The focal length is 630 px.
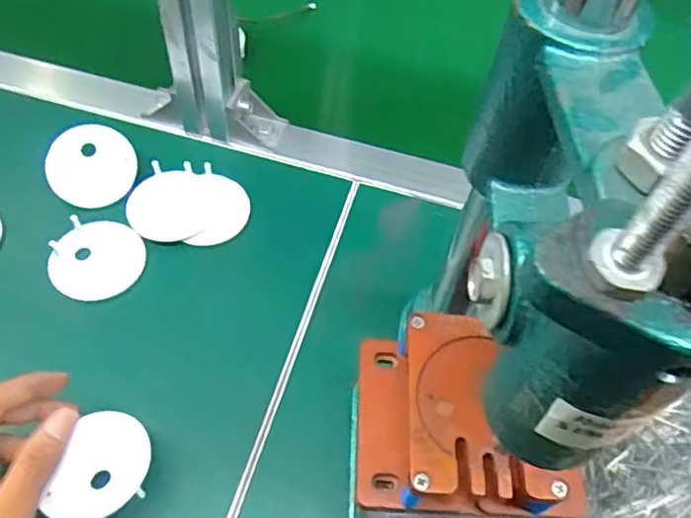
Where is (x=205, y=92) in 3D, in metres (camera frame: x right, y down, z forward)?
(-0.102, -0.121, 0.462)

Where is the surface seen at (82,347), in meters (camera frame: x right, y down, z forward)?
(-0.181, 0.061, 0.437)

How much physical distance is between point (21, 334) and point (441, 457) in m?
0.312

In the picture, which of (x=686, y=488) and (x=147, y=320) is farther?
(x=147, y=320)

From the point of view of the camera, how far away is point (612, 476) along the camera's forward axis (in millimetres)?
366

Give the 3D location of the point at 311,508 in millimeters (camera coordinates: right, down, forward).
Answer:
(-20, 145, 368)

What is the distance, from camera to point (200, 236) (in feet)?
1.493

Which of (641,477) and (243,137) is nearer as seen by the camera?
(641,477)

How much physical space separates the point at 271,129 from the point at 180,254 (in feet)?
0.420

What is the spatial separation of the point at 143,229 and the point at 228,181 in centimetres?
7.1

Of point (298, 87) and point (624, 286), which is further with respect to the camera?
point (298, 87)

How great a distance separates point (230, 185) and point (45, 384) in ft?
0.625

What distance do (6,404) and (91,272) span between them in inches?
5.16

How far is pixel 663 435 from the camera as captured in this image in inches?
14.56

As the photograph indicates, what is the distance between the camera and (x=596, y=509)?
36.4 centimetres

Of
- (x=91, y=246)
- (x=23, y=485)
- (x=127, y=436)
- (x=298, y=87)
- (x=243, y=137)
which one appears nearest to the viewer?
(x=23, y=485)

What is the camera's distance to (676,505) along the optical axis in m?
0.358

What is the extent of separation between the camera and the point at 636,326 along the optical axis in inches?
5.36

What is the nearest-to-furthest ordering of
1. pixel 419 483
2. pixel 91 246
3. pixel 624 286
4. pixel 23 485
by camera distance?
pixel 624 286, pixel 419 483, pixel 23 485, pixel 91 246

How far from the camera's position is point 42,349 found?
435 millimetres

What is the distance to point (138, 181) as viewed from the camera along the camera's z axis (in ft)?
1.544

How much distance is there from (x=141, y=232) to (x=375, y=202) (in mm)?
175

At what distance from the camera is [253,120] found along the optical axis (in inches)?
19.66
